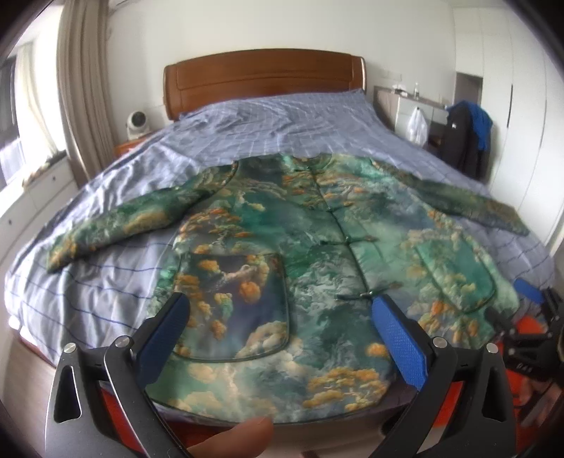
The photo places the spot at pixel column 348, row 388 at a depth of 14.6 centimetres.
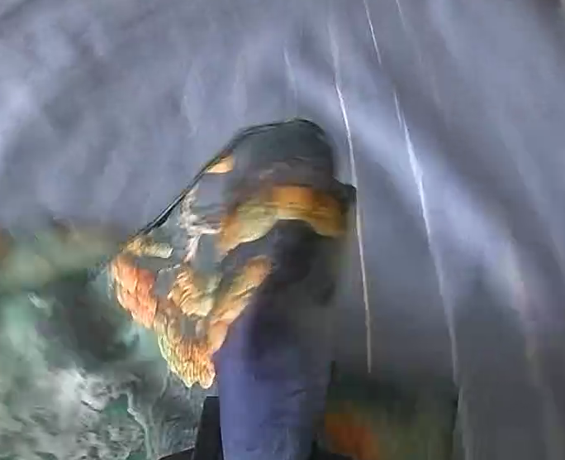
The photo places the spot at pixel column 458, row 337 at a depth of 26.2 centimetres.
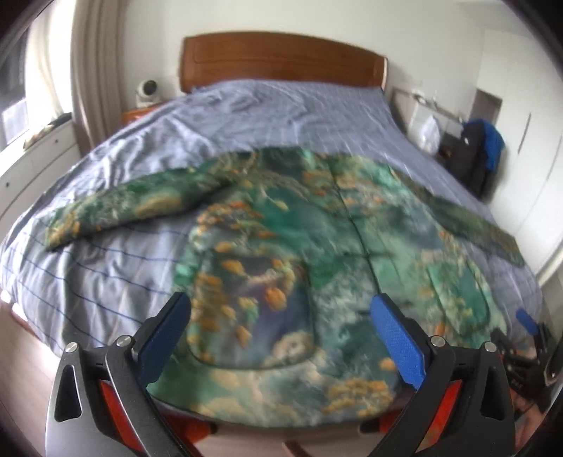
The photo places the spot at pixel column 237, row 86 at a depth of 124.6 centimetres.
